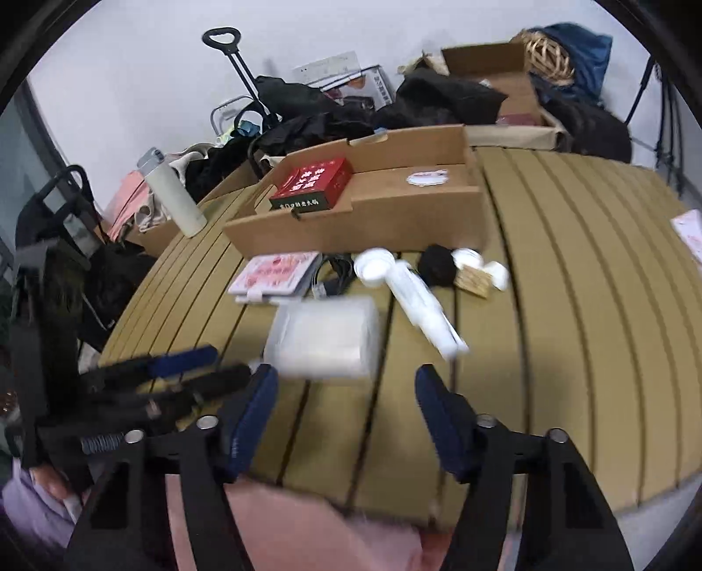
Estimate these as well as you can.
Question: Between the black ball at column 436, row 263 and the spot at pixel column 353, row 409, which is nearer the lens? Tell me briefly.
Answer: The spot at pixel column 353, row 409, it seems.

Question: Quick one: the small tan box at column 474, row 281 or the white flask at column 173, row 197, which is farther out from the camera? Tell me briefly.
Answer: The white flask is further.

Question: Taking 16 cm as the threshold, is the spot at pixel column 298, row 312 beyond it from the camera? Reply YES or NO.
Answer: YES.

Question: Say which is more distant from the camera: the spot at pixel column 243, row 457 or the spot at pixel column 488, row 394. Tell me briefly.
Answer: It would be the spot at pixel column 488, row 394.

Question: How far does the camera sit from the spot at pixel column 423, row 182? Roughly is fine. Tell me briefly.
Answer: Depth: 35 cm.

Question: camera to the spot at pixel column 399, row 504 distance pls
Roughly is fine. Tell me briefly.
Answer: About 14 cm.

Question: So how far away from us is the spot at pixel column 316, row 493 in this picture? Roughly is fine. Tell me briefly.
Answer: I'd estimate 16 cm.

